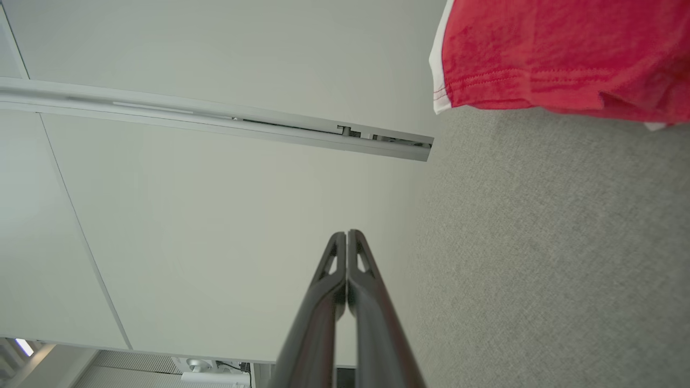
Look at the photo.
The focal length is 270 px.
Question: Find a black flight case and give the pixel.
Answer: I don't see a black flight case.

